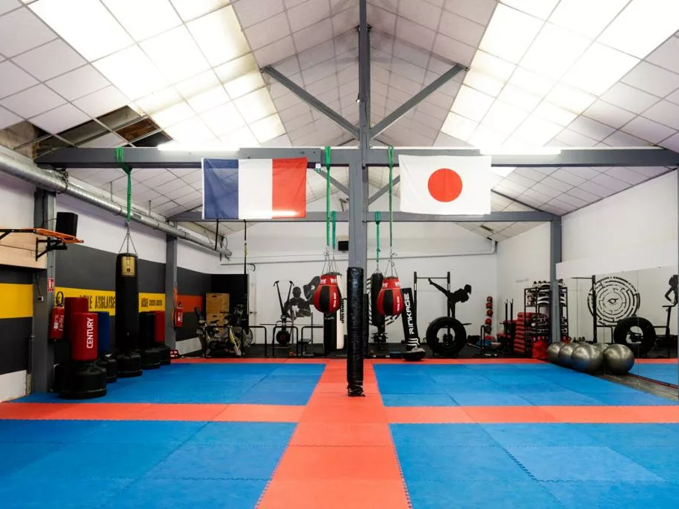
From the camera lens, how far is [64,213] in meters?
6.56

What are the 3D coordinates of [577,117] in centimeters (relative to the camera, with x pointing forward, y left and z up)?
(688, -332, 191)

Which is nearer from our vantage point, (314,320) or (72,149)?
(72,149)

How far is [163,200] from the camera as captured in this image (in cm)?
1019

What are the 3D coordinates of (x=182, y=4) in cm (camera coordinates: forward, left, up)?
(525, 164, 262)

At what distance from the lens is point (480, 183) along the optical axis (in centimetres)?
631

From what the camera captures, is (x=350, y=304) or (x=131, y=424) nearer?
(x=131, y=424)

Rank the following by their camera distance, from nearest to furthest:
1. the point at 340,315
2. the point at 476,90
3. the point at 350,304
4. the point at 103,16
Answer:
the point at 103,16, the point at 350,304, the point at 476,90, the point at 340,315

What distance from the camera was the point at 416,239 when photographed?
1532cm

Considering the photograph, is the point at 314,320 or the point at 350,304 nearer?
the point at 350,304

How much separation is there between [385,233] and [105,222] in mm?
7829

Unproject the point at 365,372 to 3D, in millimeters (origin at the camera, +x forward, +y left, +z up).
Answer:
(8975, -476, -2138)

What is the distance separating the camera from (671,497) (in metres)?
3.27

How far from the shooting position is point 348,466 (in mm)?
3892

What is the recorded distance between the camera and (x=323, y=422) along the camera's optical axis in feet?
17.3

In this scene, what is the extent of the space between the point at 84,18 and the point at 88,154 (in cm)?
235

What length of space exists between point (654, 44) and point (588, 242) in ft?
18.7

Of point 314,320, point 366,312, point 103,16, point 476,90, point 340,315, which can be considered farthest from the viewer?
point 314,320

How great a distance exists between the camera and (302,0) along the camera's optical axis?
6193mm

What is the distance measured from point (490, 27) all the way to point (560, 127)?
2.16 m

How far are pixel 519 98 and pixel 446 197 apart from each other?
216 cm

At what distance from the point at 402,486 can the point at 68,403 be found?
4.76 metres

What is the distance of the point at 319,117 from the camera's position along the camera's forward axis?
31.6 ft
